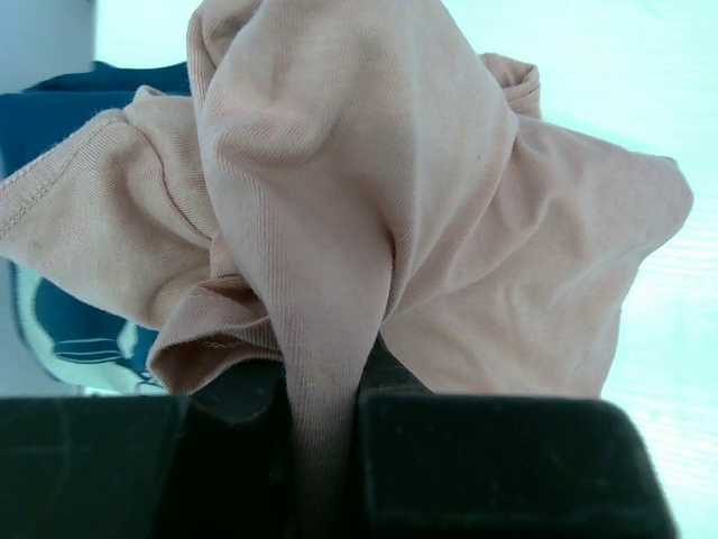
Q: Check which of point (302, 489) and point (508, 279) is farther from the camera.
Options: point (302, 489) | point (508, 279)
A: point (508, 279)
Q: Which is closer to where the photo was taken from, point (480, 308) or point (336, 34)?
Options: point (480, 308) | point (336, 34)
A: point (336, 34)
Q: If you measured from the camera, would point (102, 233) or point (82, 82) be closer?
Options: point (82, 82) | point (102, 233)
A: point (102, 233)
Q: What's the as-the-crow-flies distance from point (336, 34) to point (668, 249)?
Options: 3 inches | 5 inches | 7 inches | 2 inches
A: 7 inches
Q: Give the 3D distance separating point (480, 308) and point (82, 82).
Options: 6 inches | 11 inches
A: 11 inches
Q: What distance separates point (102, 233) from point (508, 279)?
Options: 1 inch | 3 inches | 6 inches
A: 6 inches
